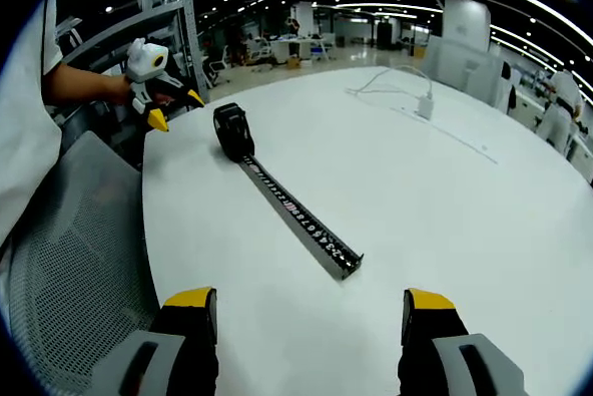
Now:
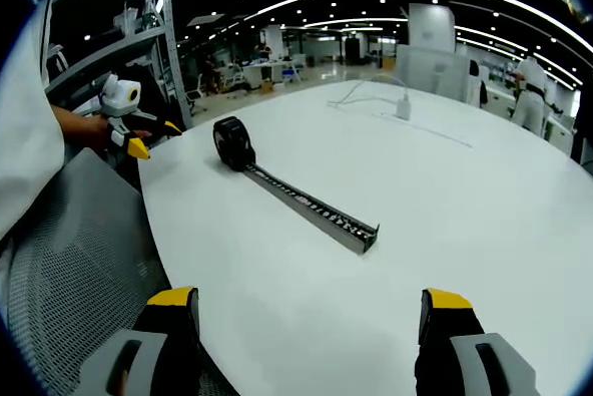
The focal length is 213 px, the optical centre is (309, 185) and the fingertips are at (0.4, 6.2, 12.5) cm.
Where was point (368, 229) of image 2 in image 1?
[352, 255]
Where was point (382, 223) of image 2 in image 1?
[370, 247]
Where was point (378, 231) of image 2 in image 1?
[361, 259]
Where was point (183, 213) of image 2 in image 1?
[174, 203]
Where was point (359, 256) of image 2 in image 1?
[337, 282]
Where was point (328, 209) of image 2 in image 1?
[315, 222]
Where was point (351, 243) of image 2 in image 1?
[331, 267]
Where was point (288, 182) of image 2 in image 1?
[281, 183]
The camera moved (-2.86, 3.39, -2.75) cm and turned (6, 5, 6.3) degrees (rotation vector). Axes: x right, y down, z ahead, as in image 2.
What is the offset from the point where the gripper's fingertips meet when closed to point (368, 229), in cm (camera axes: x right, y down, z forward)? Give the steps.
Same point in image 1: (352, 255)
Lens distortion: small
Without the rotation = (352, 255) rotated by (-6, -5, -6.3) degrees = (343, 275)
Disparity in y = 275 - 229 = 46 px
Pixels from centre = 275 - 185 = 90 px
Depth = (focal length * move down - pixels from centre * move ahead) / disparity = (213 * 3.39 - 90 * (-2.75)) / 46 = (722.07 - (-247.5)) / 46 = 969.57 / 46 = 21.1 cm
Right of the camera ~ 6.1 cm
Down from the camera ~ 4.6 cm
From the fingertips = (right, down, depth) - fingertips = (6.1, 4.6, 21.1) - (0.4, 6.2, 12.5) = (5.7, -1.6, 8.6) cm
Would the fingertips close on that exact spot? no
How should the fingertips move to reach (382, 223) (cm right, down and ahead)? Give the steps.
Same point in image 1: (370, 247)
Lens distortion: small
Without the rotation = (370, 247) rotated by (-6, -5, -6.3) degrees = (360, 264)
Disparity in y = 264 - 223 = 41 px
Pixels from centre = 264 - 185 = 79 px
Depth = (focal length * move down - pixels from centre * move ahead) / disparity = (213 * 3.39 - 79 * (-2.75)) / 41 = (722.07 - (-217.25)) / 41 = 939.32 / 41 = 22.9 cm
Right of the camera ~ 8.2 cm
Down from the camera ~ 4.3 cm
From the fingertips = (right, down, depth) - fingertips = (8.2, 4.3, 22.9) - (0.4, 6.2, 12.5) = (7.8, -1.9, 10.4) cm
Would the fingertips close on that exact spot? no
